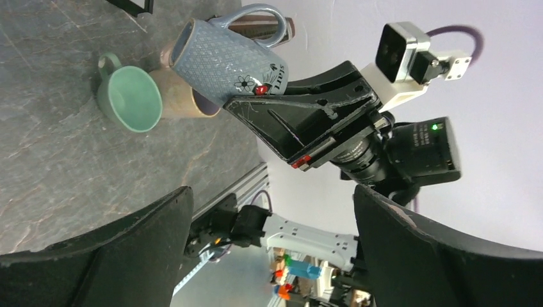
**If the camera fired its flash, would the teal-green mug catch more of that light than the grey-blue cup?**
No

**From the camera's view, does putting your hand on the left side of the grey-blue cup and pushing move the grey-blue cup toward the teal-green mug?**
No

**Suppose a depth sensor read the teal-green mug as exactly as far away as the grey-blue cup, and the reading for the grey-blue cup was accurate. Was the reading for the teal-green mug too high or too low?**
Too low

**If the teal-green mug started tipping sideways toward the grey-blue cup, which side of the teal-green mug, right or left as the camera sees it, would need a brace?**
Right

